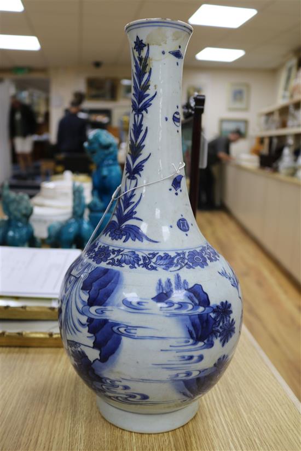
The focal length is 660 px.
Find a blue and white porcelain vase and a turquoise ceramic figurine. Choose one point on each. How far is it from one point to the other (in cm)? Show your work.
Blue and white porcelain vase: at (151, 268), depth ≈ 64.7 cm
Turquoise ceramic figurine: at (103, 173), depth ≈ 122.9 cm
Difference in the image plane ≈ 16.6 cm
Depth difference = 122.9 - 64.7 = 58.2 cm
Total distance = √(difference in the image plane² + depth difference²) = √(16.6² + 58.2²) = 60.5 cm
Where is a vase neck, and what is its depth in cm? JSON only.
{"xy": [155, 144], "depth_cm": 66.8}
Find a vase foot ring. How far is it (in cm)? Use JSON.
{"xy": [146, 418], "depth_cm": 69.2}
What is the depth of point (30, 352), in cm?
84.0
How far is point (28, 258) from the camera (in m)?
0.970
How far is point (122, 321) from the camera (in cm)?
63.4
